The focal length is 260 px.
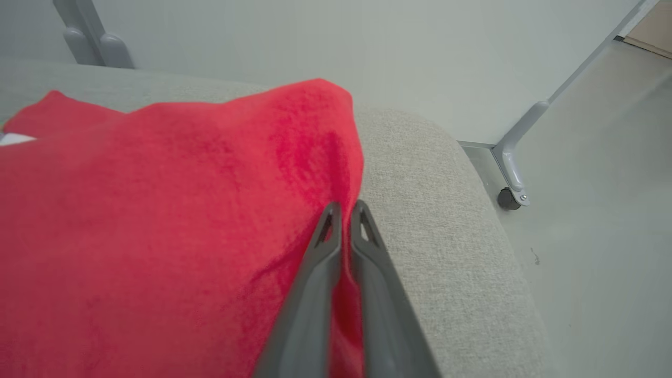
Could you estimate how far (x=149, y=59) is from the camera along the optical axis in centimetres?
47.8

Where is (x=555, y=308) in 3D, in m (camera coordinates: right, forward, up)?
(0.502, 0.575, -0.274)

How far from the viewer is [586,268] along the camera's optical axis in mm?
663

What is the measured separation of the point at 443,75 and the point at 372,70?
16.0 cm

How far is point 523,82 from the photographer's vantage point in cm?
59.4

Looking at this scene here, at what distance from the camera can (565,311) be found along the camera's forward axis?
1.907 feet

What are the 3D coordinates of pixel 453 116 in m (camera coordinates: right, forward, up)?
(0.301, 0.663, 0.184)

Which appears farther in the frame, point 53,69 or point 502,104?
point 502,104

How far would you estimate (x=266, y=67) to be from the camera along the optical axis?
515mm

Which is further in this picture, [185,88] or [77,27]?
[77,27]

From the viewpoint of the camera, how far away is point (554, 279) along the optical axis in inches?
24.52

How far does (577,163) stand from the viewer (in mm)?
876

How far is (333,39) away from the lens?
1.582ft

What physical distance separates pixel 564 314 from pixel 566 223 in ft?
0.943

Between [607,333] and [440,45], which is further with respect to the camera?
[607,333]

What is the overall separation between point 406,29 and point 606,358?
32.03 inches

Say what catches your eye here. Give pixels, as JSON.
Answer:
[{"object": "folded red fabric garment", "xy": [157, 209]}]

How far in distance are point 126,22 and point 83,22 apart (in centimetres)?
7.3
